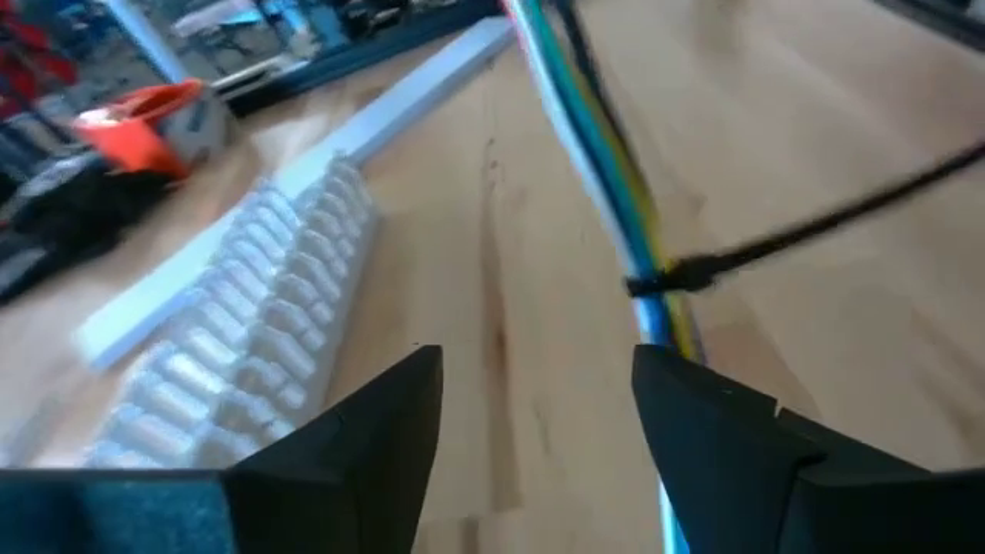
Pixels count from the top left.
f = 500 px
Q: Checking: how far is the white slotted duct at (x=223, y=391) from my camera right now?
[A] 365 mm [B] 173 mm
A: B
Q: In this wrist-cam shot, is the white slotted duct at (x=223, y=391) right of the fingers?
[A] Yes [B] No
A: B
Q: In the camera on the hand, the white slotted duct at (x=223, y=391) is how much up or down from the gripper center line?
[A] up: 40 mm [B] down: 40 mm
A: B
